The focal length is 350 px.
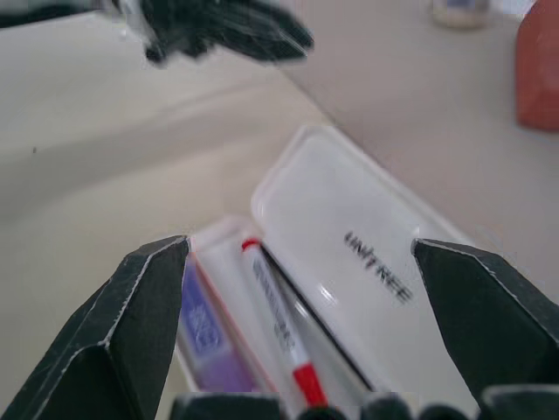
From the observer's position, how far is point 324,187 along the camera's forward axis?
23.0cm

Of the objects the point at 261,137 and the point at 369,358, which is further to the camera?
the point at 261,137

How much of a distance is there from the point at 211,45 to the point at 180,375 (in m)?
0.224

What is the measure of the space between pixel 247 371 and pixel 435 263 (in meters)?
0.145

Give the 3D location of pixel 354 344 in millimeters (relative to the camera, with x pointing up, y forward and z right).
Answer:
(-80, 205, 47)

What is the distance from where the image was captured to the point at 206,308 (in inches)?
8.50

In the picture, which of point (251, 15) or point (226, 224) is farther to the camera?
point (226, 224)

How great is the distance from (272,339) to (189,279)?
6.6 centimetres

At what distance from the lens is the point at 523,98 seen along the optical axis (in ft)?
1.153

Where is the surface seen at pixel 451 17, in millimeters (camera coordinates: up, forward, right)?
(268, 476, 245)

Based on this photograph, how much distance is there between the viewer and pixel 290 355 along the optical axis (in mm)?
202

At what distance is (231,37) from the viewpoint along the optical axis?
23.6 centimetres

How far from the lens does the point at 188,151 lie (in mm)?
327

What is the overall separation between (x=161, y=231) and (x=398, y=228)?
0.578 feet

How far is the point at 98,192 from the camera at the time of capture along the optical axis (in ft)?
0.972

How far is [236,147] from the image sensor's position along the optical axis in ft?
1.082

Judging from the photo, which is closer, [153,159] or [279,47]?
[279,47]
